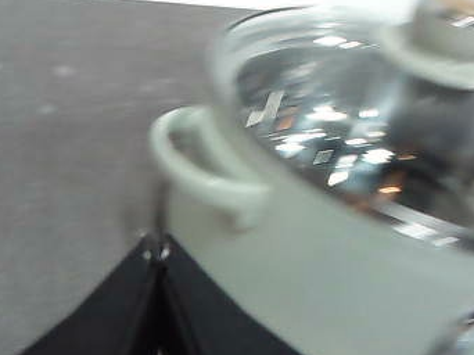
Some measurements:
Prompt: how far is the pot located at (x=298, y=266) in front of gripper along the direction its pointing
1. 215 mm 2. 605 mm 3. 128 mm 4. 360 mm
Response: 3. 128 mm

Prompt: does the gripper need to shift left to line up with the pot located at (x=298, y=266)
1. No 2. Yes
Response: 1. No

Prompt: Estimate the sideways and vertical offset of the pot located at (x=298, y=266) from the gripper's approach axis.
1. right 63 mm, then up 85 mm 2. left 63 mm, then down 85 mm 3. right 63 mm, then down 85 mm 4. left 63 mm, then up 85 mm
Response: 3. right 63 mm, then down 85 mm

